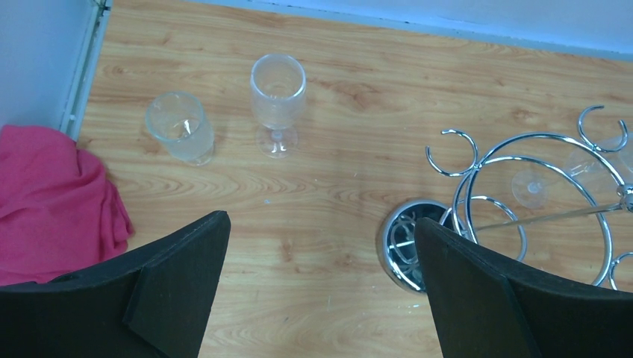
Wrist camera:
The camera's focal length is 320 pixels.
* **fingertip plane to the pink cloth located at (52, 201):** 0.146 meters.
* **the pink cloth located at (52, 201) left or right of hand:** Left.
